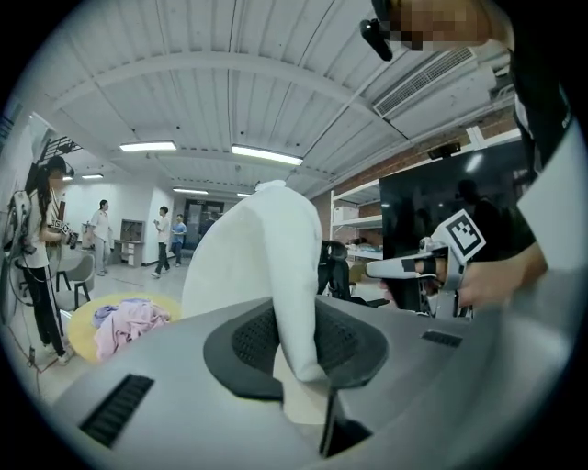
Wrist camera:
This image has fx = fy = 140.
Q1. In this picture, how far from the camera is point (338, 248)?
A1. 3.8 feet

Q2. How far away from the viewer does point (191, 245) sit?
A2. 14.7 feet

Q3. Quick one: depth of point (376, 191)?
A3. 5.4 feet

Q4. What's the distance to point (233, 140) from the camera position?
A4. 6.9 feet

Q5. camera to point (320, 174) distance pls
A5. 10.4 feet

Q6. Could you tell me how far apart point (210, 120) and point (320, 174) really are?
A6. 8.2 feet

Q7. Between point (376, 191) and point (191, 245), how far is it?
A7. 18.7 feet

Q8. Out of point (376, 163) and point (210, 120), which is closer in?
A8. point (210, 120)

